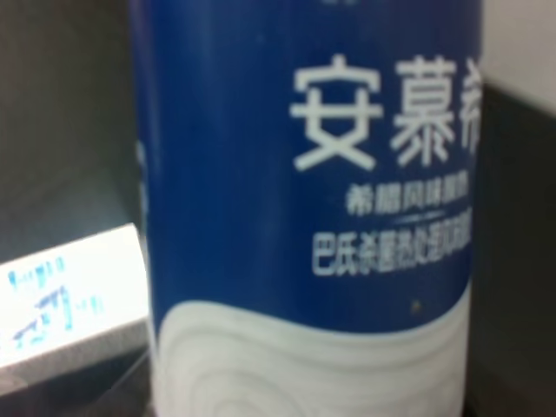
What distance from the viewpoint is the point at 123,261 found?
1.070 feet

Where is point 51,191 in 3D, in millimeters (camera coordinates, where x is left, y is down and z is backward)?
(176, -14, -413)

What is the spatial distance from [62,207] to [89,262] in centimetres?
10.3

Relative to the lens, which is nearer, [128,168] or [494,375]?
[494,375]

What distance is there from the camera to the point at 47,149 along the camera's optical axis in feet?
1.429

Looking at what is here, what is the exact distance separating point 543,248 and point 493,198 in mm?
54

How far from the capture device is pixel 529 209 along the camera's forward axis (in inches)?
17.23

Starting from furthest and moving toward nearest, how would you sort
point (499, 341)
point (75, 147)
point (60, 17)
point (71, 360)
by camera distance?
point (60, 17), point (75, 147), point (499, 341), point (71, 360)

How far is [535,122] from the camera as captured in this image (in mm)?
488

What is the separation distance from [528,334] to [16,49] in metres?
0.497

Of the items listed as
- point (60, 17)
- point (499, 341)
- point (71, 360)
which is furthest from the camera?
point (60, 17)

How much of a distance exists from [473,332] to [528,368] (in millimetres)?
40

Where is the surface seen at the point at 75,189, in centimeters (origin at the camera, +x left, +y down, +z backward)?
(16.0, -1.5, -41.5)

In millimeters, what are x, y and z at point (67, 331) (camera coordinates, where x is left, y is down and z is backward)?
(118, 68, -297)

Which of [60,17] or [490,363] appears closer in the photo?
[490,363]

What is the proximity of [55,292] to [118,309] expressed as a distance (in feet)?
0.121

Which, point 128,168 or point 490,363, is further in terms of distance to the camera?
point 128,168

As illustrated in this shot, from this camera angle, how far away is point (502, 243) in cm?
41.6

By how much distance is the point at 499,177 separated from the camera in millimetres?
455

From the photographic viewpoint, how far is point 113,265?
0.324m

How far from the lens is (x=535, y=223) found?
16.92 inches

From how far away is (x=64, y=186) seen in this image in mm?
417
